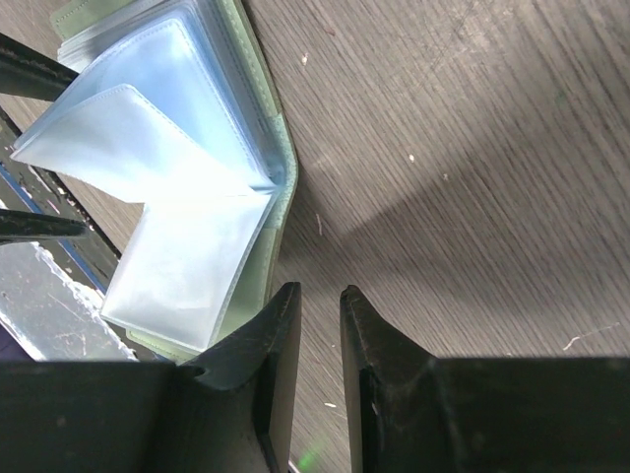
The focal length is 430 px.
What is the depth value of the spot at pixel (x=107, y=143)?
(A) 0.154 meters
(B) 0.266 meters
(A)
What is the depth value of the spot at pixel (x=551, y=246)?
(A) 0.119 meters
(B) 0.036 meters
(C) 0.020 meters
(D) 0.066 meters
(A)
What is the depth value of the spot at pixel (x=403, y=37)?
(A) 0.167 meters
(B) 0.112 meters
(B)
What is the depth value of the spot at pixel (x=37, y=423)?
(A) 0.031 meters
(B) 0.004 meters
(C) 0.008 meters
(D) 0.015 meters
(A)
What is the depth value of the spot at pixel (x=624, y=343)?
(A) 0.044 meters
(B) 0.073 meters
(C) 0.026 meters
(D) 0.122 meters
(D)
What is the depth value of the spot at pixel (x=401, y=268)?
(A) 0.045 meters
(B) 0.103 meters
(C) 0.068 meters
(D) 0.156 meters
(D)
